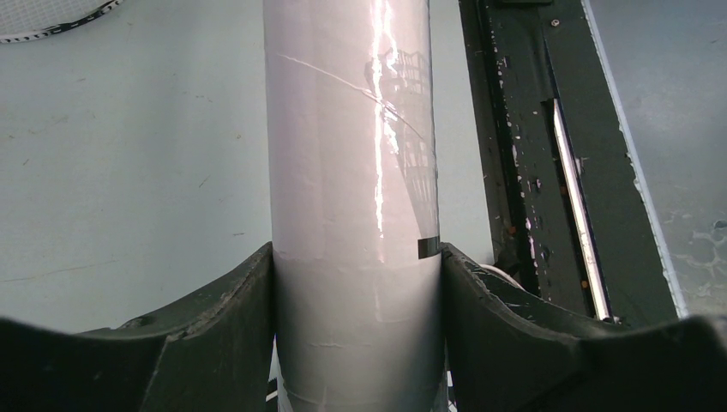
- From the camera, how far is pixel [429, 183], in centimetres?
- Approximately 12.0 centimetres
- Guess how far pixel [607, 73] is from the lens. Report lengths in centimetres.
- Approximately 41.2 centimetres
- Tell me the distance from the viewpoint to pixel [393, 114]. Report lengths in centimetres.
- Approximately 11.0 centimetres
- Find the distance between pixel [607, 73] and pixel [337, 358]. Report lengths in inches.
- Approximately 18.0 inches
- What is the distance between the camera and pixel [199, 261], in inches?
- Approximately 13.2 inches
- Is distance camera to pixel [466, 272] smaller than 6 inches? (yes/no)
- Yes
